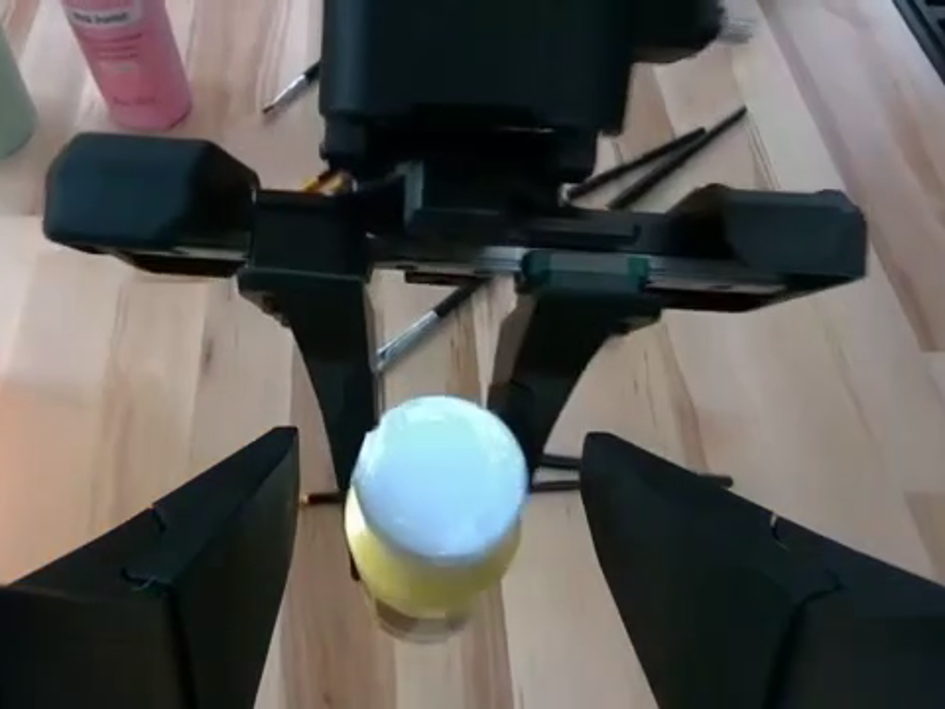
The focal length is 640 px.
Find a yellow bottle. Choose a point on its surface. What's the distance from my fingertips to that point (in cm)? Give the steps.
Where the fingertips would meet: at (445, 472), depth ~ 11.0 cm
Yellow bottle: at (436, 495), depth ~ 10.0 cm
Forward = object depth - fingertip depth = 10.0 - 11.0 = -1.0 cm
Right of the fingertips ~ -0.2 cm
Down from the fingertips ~ 0.2 cm
Straight-line distance = sqrt(forward**2 + right**2 + down**2) = sqrt((-1.0)**2 + (-0.2)**2 + 0.2**2) = 1.0 cm
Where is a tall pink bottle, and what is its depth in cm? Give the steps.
Position in the image: (138, 87)
Edges: (91, 71), (176, 46)
Span in pixels = sqrt((176 - 91)**2 + (71 - 46)**2) = 89 px
Actual span ~ 4.6 cm
Depth = focal length * actual span / span in pixels = 640 * 4.6 / 89 = 33.1 cm
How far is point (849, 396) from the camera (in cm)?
30.1
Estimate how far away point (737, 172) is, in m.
0.365
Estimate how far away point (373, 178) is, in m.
0.149
